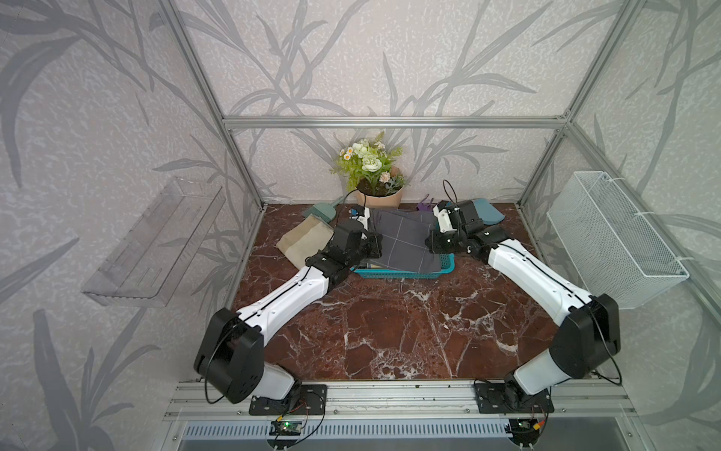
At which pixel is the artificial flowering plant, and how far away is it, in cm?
(366, 165), 91.3 cm
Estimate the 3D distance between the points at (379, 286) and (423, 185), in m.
0.503
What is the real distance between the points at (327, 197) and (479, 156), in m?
0.676
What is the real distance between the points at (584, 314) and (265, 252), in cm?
99.3
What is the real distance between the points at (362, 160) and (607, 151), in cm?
74.5
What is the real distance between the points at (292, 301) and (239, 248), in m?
0.739
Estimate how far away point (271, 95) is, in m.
0.909
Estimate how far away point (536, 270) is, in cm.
50.8
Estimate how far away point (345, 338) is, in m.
0.859
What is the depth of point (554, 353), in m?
0.483
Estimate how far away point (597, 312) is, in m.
0.469
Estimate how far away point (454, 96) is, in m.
0.923
